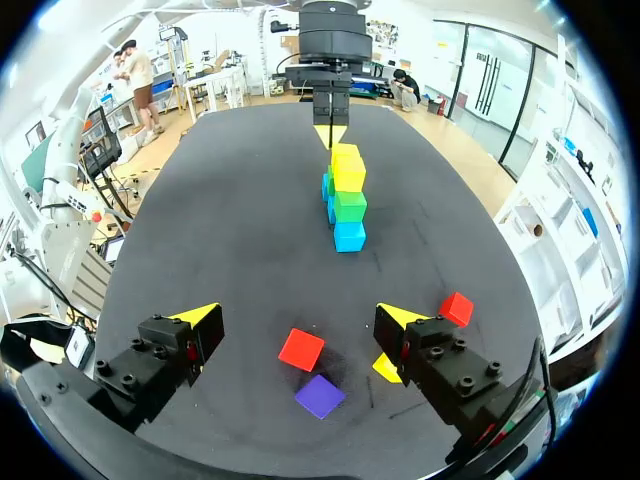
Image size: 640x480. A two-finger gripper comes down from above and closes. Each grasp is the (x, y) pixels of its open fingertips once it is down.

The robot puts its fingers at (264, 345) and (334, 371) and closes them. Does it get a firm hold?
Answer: Yes

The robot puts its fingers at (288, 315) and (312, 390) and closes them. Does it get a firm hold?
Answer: Yes

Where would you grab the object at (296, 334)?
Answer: [[276, 341], [327, 362]]

